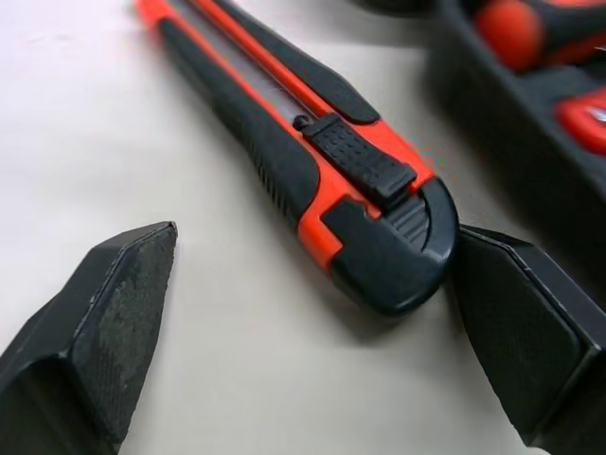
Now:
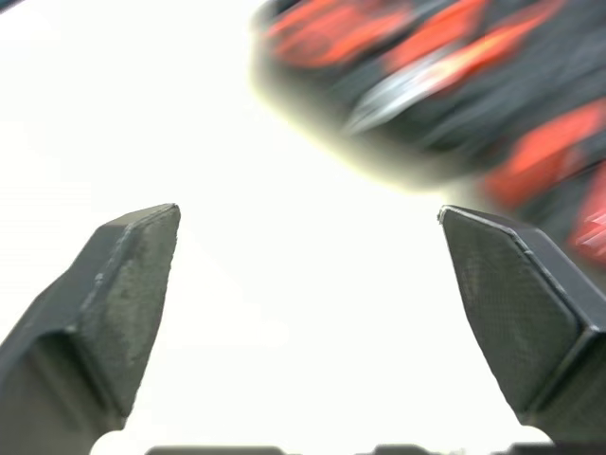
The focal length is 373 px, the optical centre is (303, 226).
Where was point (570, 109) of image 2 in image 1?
out of view
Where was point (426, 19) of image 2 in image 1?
out of view
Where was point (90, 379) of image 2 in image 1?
on the gripper
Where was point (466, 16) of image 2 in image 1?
out of view
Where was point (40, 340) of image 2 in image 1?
on the gripper
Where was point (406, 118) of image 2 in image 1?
out of view
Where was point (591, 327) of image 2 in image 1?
on the gripper
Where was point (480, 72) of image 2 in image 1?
out of view
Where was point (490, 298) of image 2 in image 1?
on the gripper
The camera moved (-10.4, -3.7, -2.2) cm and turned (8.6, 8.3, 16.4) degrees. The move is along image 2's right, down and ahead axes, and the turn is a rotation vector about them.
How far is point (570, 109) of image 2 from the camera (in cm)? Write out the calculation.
Same point in image 1: out of view, so can't triangulate
Depth by eye ≈ 18.4 cm
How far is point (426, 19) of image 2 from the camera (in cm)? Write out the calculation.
Same point in image 1: out of view, so can't triangulate
Depth by eye ≈ 22.9 cm
